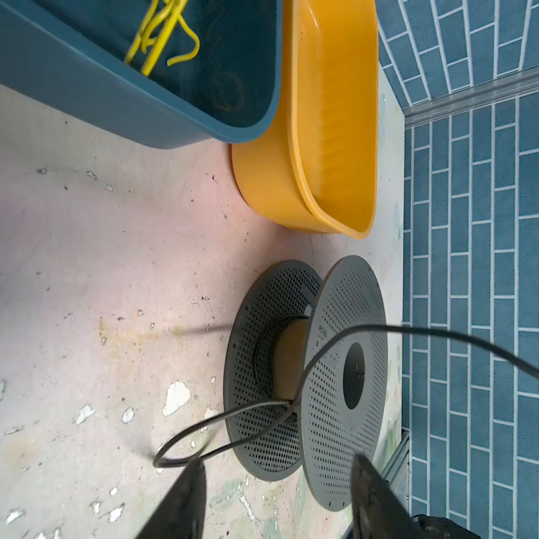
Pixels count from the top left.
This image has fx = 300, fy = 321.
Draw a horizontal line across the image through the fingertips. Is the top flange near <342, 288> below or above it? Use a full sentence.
The top flange near <342, 288> appears above the fingertips in the image.
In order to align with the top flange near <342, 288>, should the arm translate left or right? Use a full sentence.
Relative to the gripper, the top flange near <342, 288> is on the right.
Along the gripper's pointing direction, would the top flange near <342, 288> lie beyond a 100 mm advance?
yes
